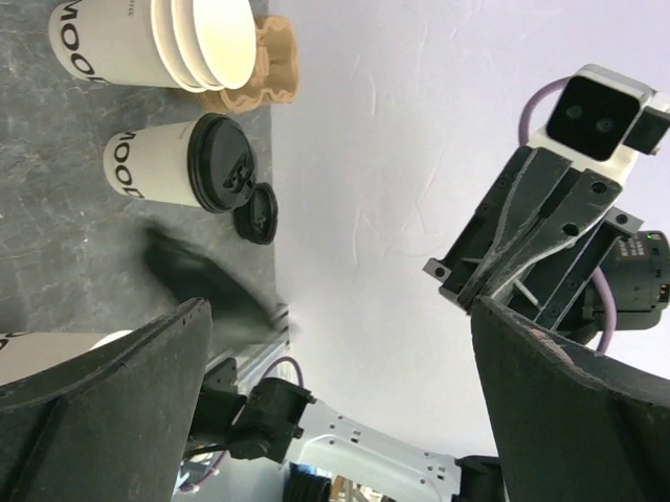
Can you tell how far point [177, 142] is from the camera?
A. 18.4 cm
B. 38.1 cm
C. 8.9 cm
Answer: B
Is it more than 30 cm from the camera to point [162, 103]?
A. Yes
B. No
Answer: A
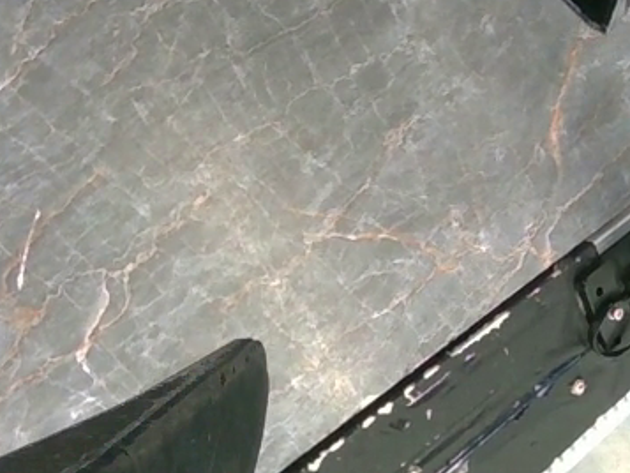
Can you tell how far point [556, 62] is from the camera?
A. 73.8 cm
B. 26.5 cm
C. 15.9 cm
D. 44.3 cm
Answer: D
Is it more than 100 cm from the camera to point [332, 136]?
A. Yes
B. No
Answer: B
